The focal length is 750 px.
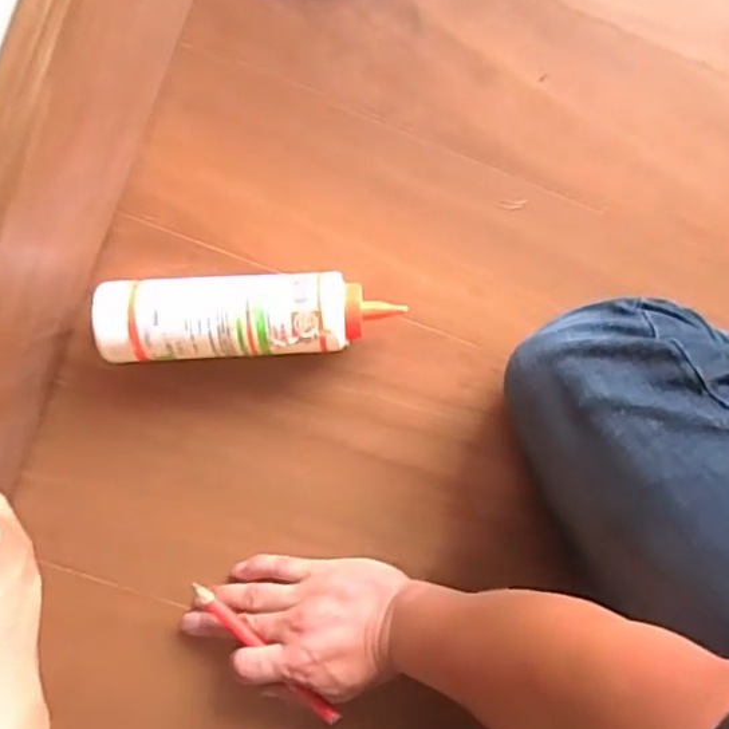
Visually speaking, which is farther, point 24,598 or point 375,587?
point 375,587

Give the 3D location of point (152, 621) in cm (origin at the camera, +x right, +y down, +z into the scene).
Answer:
(-16.2, 19.8, 62.0)

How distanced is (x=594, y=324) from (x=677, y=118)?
213 millimetres

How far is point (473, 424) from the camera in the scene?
0.60 metres

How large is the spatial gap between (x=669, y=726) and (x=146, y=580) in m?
0.44

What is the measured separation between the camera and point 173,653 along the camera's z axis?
62.2cm

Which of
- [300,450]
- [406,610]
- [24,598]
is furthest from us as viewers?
[300,450]

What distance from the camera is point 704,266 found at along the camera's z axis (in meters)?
0.59

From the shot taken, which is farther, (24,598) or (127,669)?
(127,669)

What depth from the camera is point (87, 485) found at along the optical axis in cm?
61.8

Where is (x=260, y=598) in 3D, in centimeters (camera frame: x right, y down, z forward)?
(-7.6, 17.7, 59.5)

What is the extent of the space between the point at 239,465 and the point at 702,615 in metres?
0.36

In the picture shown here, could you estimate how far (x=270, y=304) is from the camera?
1.779 feet

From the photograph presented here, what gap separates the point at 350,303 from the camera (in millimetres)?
556

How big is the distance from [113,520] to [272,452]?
0.428 feet

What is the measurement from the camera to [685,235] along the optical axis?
59.1 cm

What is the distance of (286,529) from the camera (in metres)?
0.62

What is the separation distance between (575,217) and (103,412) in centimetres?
40.1

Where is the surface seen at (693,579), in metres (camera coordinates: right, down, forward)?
(0.187, 0.123, 0.413)

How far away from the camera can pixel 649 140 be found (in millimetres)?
583

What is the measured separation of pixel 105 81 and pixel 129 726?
47.4cm

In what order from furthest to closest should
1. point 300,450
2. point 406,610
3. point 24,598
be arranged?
point 300,450
point 406,610
point 24,598
